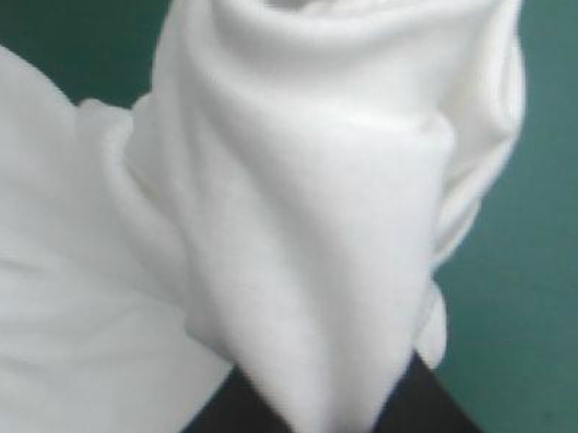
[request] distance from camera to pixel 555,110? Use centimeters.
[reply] It's 30.6cm away.
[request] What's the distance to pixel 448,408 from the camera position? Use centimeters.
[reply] Approximately 8.7cm.
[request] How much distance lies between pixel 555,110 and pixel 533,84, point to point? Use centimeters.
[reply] Straight line: 1.5cm.
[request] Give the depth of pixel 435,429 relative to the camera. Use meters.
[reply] Close to 0.083m.
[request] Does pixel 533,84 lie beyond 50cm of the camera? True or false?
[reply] false
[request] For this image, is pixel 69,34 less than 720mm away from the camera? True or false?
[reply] true
